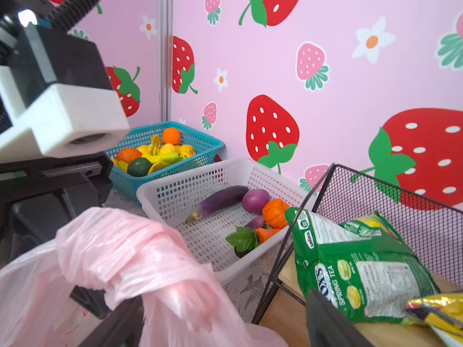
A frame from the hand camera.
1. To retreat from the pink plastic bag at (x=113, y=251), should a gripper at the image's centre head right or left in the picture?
right
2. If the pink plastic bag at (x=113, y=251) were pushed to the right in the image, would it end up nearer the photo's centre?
yes
